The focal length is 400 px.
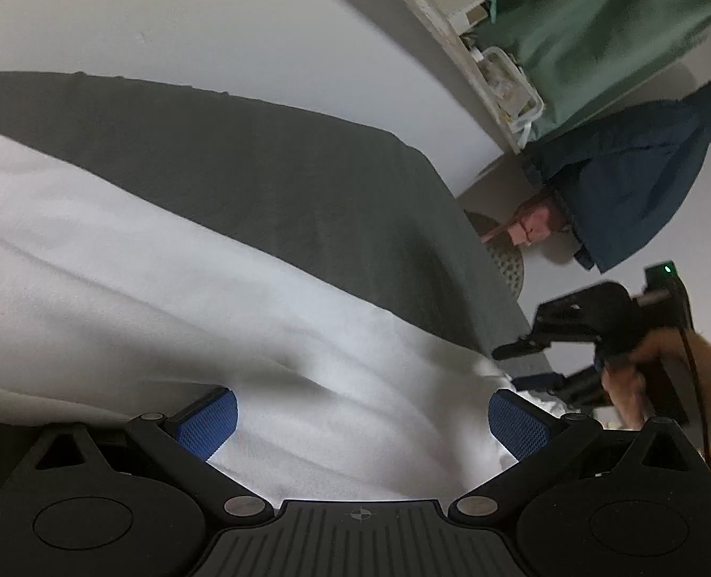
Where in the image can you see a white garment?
[159, 268]

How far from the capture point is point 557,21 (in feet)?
2.982

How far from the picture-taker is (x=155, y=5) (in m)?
0.155

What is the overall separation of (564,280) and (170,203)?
1700mm

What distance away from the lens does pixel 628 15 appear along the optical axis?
2.559ft

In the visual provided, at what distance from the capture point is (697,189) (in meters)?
1.154

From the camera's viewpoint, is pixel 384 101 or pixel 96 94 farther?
pixel 384 101

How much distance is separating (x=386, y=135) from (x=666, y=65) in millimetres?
1134

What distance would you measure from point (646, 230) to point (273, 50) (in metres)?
1.331

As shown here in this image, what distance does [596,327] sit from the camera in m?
0.291

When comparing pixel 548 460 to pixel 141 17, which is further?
pixel 141 17

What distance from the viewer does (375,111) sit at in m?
0.451

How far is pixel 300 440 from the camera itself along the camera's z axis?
152 millimetres

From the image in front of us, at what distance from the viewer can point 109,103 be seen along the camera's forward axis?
0.141 metres

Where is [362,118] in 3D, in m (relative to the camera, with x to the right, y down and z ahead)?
(0.008, -0.203, 0.446)

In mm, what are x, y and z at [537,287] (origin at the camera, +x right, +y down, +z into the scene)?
(790, -9, 1603)

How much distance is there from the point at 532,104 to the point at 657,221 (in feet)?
1.941
